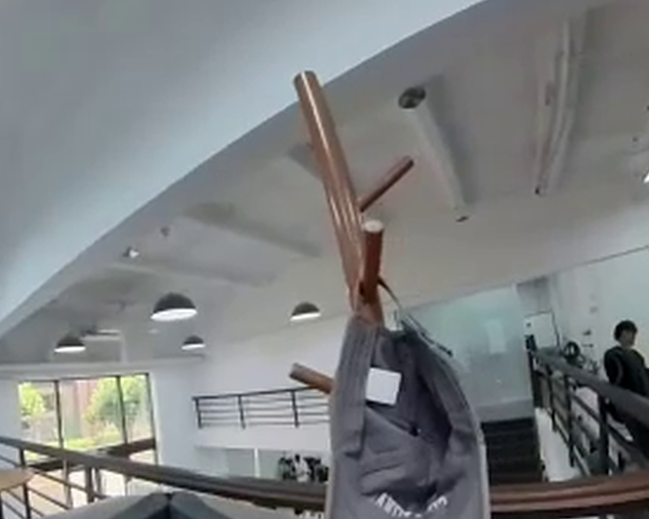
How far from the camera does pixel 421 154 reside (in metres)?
4.723

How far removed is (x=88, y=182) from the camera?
178.7 cm

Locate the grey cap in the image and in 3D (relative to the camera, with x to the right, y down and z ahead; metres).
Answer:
(411, 437), at (0.092, 0.164, 0.334)

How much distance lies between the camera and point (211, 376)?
316.58 inches

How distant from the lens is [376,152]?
14.829 feet

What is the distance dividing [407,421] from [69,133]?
271.1 centimetres

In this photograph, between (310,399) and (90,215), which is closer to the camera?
(90,215)

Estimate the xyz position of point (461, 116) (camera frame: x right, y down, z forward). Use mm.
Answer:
(1538, -1539, 4095)

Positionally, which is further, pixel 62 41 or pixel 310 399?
pixel 310 399

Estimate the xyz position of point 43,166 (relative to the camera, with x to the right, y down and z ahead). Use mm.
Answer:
(-2095, -851, 2223)

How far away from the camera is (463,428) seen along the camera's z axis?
30.3cm

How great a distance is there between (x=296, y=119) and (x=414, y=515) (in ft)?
3.877

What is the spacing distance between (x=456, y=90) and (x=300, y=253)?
3.424 metres

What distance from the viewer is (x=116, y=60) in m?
1.888

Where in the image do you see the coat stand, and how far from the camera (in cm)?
(331, 192), 43.5 cm

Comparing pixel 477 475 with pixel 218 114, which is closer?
pixel 477 475

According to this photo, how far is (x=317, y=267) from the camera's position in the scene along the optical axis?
7.248m

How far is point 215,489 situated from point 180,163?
128.8 centimetres

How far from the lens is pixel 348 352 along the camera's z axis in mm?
349
